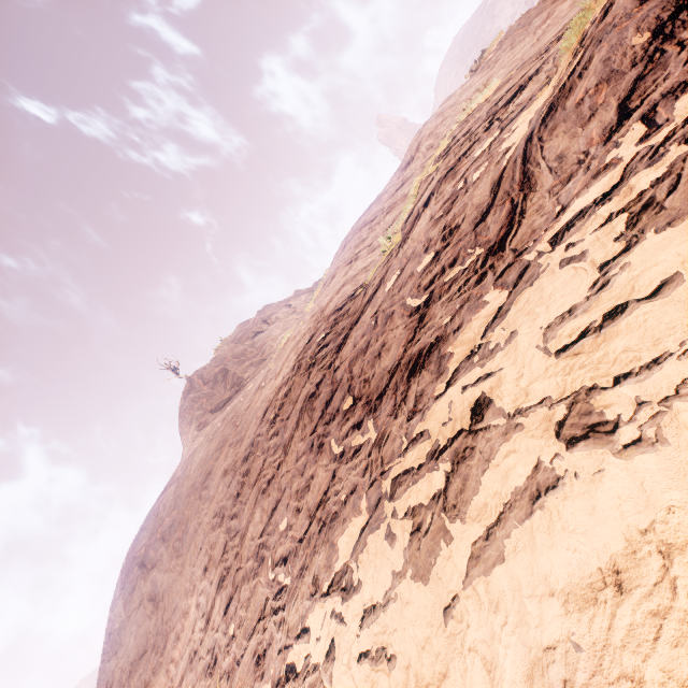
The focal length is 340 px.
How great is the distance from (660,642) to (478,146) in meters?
7.55

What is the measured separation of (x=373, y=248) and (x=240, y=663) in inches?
430

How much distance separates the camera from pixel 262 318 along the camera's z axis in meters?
35.9

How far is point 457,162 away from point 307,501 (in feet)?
24.6

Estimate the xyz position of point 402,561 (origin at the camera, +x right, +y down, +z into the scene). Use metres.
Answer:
(0.51, 1.89, 2.98)

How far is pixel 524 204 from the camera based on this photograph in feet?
13.6

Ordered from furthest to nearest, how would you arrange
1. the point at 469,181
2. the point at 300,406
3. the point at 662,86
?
the point at 300,406
the point at 469,181
the point at 662,86

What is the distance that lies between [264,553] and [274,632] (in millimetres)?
2208

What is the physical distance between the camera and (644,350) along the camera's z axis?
1.80 metres

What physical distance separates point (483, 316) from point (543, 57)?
23.5ft

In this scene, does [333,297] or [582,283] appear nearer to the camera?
[582,283]

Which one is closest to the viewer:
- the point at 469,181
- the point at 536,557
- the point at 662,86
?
the point at 536,557

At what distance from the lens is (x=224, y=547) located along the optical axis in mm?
10609

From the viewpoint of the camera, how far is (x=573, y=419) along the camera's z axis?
1988 mm

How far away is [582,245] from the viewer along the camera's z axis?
2.80 meters

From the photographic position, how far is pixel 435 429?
11.7 ft

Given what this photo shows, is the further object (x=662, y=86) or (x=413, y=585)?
(x=662, y=86)

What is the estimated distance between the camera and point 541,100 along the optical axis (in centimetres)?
484

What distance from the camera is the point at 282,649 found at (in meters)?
4.95

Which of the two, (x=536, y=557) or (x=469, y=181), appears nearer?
(x=536, y=557)

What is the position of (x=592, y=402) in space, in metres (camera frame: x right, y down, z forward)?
(1.40, 0.33, 1.93)

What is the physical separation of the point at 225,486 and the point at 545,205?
42.9 ft

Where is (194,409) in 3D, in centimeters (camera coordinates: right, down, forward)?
(-1317, 571, 3020)
